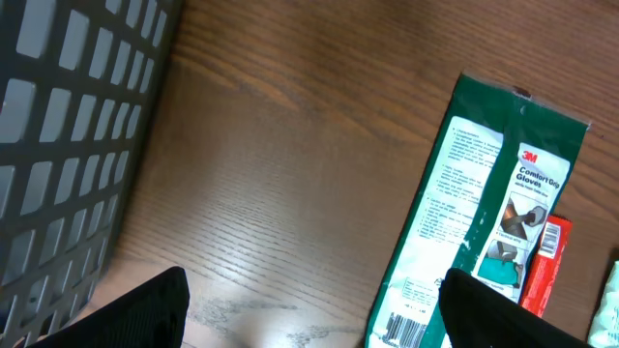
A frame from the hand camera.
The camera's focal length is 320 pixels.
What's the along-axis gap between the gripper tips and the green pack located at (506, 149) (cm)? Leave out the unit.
20.1

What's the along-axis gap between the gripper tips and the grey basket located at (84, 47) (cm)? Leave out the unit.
9.3

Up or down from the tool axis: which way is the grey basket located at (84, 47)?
up

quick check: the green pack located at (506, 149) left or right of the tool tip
right

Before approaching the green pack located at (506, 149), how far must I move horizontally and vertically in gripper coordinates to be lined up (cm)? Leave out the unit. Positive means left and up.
(-18.1, -3.5)

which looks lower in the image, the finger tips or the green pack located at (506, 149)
the finger tips

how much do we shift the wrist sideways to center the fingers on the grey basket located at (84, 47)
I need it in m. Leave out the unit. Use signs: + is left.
0.111

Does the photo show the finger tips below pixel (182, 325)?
no

